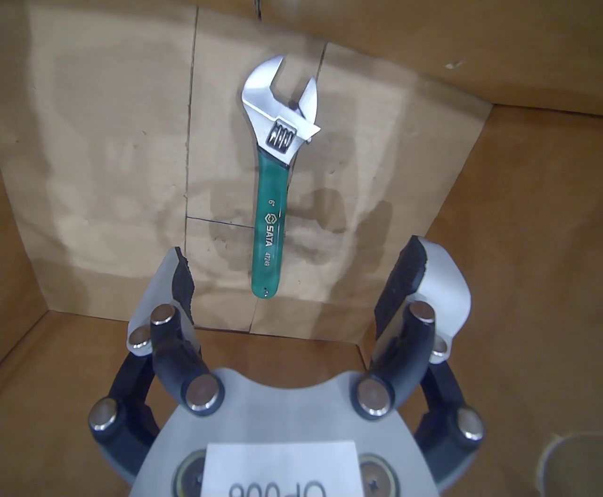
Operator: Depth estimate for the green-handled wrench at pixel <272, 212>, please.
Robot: 0.146m
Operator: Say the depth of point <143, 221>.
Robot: 0.150m
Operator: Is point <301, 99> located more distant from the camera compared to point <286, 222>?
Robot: no
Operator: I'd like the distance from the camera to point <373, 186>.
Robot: 0.150m
